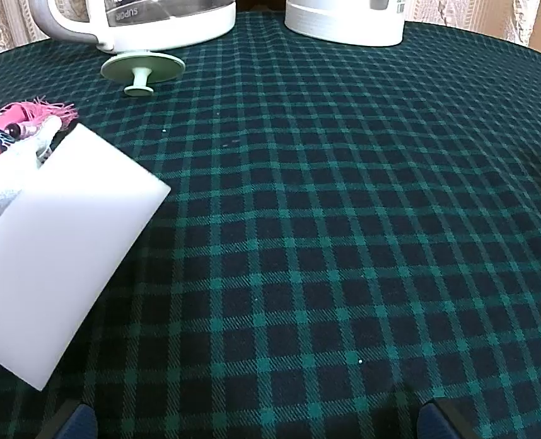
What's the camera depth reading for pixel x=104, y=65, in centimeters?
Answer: 23.5 cm
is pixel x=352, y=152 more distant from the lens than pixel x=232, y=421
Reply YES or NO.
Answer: YES
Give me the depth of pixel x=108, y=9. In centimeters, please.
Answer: 29.7 cm
